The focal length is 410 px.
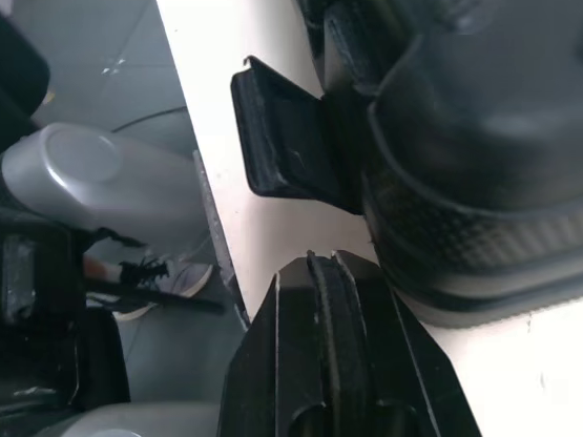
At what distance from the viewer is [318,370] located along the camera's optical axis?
60 millimetres

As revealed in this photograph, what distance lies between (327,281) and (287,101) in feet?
0.137

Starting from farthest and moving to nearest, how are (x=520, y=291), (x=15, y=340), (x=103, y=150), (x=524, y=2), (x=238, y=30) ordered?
(x=103, y=150)
(x=15, y=340)
(x=238, y=30)
(x=520, y=291)
(x=524, y=2)

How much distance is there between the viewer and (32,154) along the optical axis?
0.986 feet

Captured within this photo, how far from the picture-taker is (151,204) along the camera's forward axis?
0.343 metres

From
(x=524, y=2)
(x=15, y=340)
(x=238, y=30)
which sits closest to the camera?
(x=524, y=2)

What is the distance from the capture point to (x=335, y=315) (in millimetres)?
68

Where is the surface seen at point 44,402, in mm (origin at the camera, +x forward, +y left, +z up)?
(231, 138, -103)

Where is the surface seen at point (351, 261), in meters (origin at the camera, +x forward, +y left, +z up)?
(0.084, -0.012, -0.009)

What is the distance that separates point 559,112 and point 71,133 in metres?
0.338

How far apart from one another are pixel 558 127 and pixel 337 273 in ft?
0.143

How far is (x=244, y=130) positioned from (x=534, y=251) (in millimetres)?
61

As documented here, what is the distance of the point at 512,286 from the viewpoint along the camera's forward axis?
0.264 feet

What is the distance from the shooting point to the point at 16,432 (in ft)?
0.728

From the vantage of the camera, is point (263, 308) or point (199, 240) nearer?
point (263, 308)

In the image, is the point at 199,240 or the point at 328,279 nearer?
the point at 328,279

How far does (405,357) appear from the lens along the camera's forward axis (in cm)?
6.2

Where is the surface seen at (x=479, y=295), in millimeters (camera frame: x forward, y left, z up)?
(81, -37, -15)

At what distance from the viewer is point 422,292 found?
3.08 inches

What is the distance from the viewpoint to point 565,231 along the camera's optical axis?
70 mm

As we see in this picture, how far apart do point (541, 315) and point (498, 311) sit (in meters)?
0.020

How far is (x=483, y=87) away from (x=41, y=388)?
26.4 centimetres

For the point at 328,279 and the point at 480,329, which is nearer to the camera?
the point at 328,279
